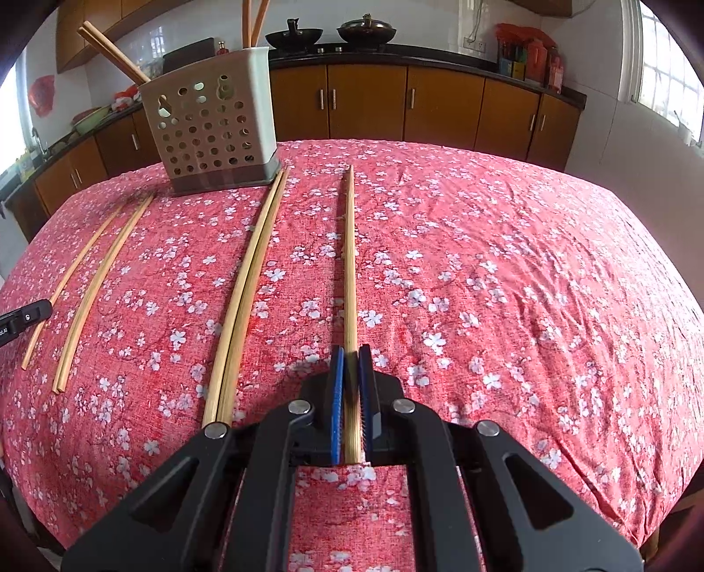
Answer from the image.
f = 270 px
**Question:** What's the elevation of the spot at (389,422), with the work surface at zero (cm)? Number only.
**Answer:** 4.5

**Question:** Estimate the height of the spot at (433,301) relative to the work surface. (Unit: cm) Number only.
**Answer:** 0.0

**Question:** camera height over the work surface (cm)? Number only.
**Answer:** 12.3

